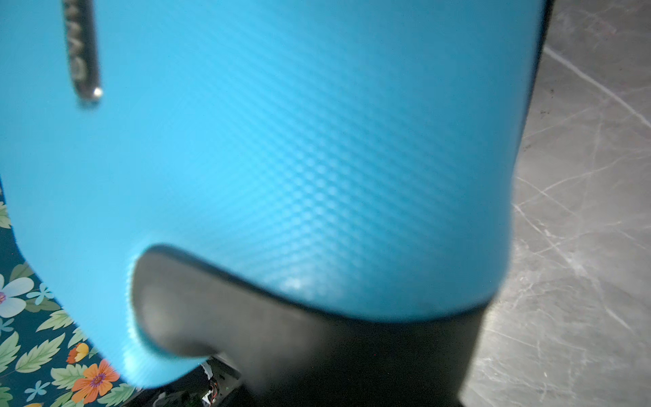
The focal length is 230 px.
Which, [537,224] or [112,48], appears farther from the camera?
[537,224]

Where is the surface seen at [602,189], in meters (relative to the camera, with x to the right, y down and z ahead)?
(0.208, -0.006, 0.178)

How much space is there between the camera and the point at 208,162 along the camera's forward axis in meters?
0.05

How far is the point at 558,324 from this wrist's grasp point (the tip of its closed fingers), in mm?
232

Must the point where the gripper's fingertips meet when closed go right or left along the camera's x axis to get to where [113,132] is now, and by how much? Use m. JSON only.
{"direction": "left", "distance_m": 0.053}

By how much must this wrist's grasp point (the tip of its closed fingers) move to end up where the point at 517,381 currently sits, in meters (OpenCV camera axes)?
(0.176, 0.118, 0.128)

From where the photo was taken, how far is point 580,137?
7.07 inches

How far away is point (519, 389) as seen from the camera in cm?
22.3

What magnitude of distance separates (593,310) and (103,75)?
324 mm

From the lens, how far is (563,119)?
183mm

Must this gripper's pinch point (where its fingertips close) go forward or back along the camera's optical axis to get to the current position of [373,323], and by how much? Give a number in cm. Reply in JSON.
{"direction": "back", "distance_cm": 4.1}

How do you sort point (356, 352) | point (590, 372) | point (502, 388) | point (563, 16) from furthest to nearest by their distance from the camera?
point (502, 388)
point (590, 372)
point (563, 16)
point (356, 352)

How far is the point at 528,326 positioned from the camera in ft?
0.70

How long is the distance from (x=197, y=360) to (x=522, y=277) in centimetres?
25.5

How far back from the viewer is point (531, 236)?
20.2 centimetres

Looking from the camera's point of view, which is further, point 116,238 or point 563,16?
point 563,16

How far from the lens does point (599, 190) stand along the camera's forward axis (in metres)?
0.18

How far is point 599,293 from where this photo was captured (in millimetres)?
187

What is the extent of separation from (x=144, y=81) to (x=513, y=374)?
1.096ft

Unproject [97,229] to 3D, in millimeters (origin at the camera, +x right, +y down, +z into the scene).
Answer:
(-65, 8, 61)

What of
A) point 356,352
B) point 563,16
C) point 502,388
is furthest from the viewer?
point 502,388

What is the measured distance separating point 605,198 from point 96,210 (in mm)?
298

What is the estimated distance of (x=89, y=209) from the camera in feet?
0.20

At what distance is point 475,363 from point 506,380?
2.8 centimetres

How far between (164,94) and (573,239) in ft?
0.91

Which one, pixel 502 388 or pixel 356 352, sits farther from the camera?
pixel 502 388

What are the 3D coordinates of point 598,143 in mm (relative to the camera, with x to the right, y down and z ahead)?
(202, -39, 175)
